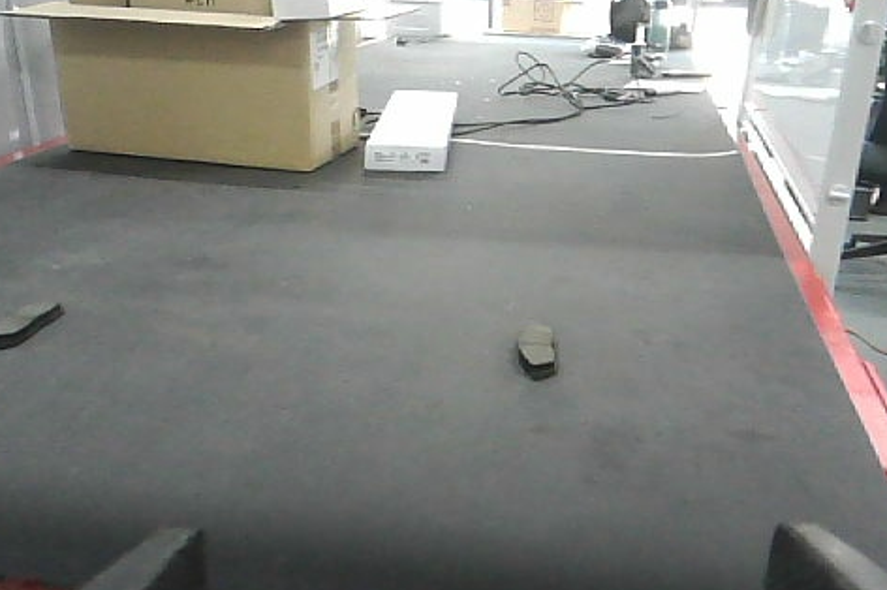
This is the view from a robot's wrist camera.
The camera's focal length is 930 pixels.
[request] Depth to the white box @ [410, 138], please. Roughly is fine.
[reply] 4 feet
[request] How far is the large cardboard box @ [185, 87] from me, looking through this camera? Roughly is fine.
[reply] 4 feet
